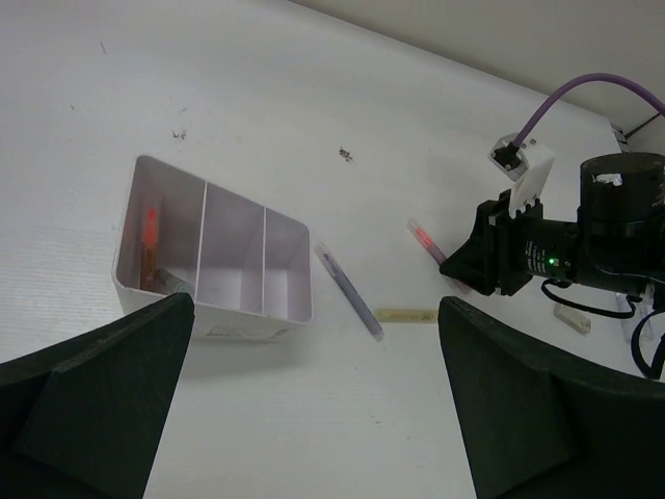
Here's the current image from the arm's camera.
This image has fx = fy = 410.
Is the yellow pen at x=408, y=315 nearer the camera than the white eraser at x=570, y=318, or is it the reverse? The yellow pen
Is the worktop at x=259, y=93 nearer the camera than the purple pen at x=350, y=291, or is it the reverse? The purple pen
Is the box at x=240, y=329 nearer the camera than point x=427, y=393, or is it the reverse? The box at x=240, y=329
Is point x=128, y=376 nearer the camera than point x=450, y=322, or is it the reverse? Point x=128, y=376
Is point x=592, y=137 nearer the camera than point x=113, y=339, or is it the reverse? Point x=113, y=339
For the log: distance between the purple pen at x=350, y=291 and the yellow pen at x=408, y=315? 7.4 centimeters
